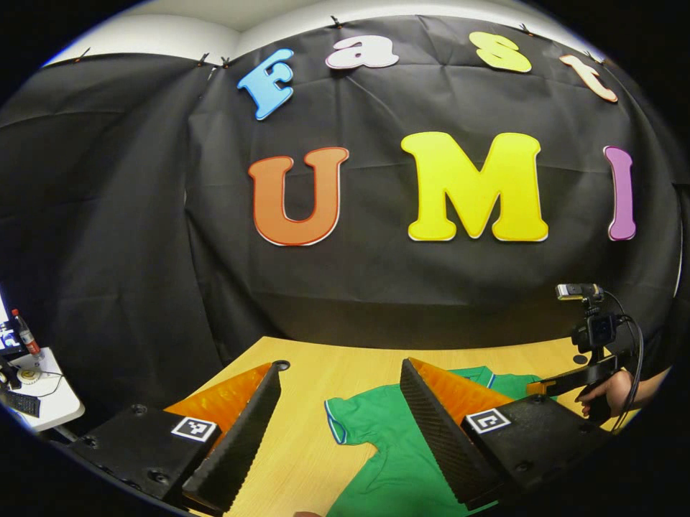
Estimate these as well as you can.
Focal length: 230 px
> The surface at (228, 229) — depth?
around 0.520 meters
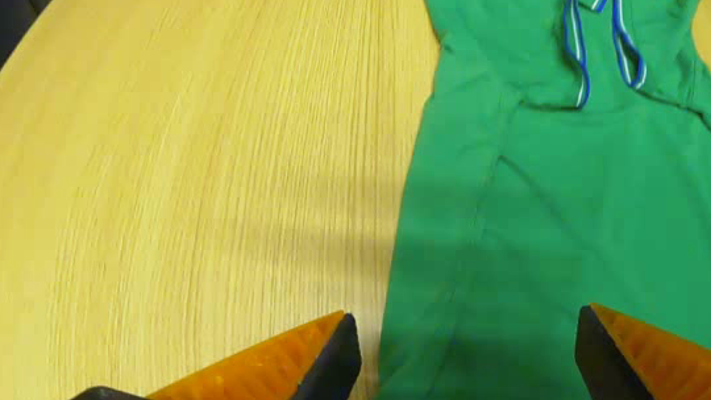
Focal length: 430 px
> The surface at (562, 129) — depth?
around 0.219 meters
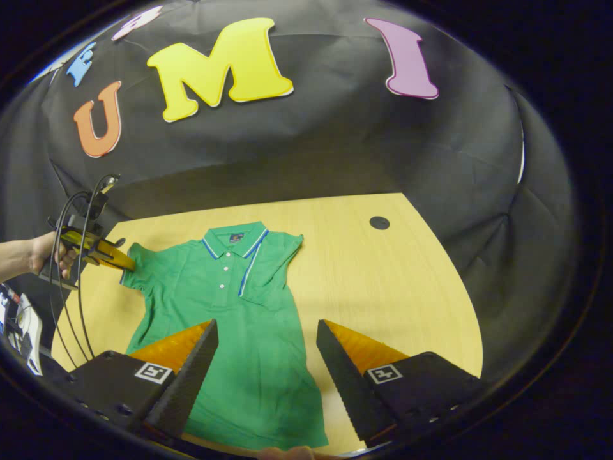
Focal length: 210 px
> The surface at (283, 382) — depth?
around 0.218 meters
